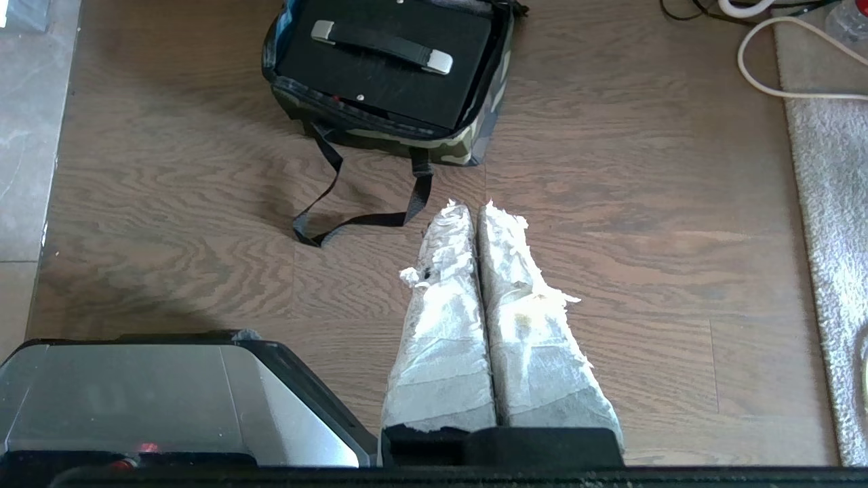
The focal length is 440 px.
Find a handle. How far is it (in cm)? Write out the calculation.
Location: (329, 32)
Edges: (313, 26), (451, 64)
Size in the image = √((451 - 313)² + (64 - 26)²) = 143 px
Physical size ≈ 19.1 cm
Depth = focal length · physical size / size in the image = 440 · 19.1 / 143 = 58.8 cm
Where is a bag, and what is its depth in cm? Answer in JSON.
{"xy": [344, 123], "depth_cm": 55.4}
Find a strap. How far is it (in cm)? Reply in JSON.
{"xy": [396, 219], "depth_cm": 66.1}
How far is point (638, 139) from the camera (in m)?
0.671
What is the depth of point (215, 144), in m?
0.722
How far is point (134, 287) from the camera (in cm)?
69.3
